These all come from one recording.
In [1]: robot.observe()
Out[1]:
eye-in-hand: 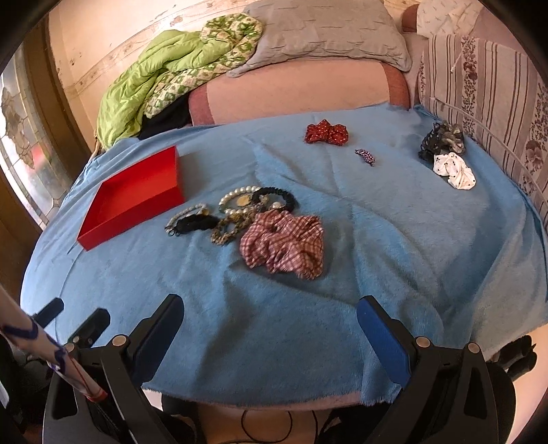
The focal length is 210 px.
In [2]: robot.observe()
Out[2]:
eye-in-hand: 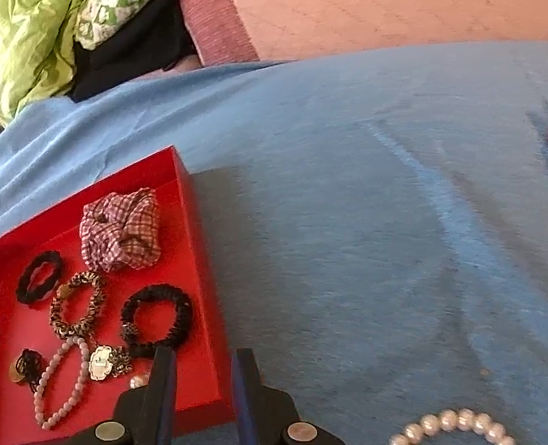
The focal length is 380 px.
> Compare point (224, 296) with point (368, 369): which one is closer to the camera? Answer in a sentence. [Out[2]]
Of the two, point (224, 296) and point (368, 369), the one nearest the camera is point (368, 369).
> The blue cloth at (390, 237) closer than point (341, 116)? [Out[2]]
Yes
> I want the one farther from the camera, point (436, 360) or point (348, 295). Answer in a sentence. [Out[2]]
As for point (436, 360) and point (348, 295), the farther away is point (348, 295).
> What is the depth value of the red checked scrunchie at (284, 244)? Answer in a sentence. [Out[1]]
By my estimate, the red checked scrunchie at (284, 244) is 19 cm from the camera.
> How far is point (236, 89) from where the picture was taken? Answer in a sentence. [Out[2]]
The depth of point (236, 89) is 45 cm.
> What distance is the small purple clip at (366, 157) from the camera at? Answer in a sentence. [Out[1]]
The small purple clip at (366, 157) lies at roughly 32 cm from the camera.
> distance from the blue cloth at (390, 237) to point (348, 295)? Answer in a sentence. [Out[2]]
In the real scene, the blue cloth at (390, 237) and point (348, 295) are separated by 5 cm, point to point.
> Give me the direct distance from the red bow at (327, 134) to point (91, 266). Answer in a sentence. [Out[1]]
A string stretched from the red bow at (327, 134) to point (91, 266) would measure 50 cm.
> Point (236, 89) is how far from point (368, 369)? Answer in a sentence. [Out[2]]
A string stretched from point (368, 369) to point (236, 89) would measure 37 cm.
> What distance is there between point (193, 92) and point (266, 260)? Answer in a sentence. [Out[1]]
The distance separating point (193, 92) and point (266, 260) is roughly 72 cm.
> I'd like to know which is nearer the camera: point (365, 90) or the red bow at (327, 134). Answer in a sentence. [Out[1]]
Of the red bow at (327, 134) and point (365, 90), the one nearer the lens is the red bow at (327, 134).
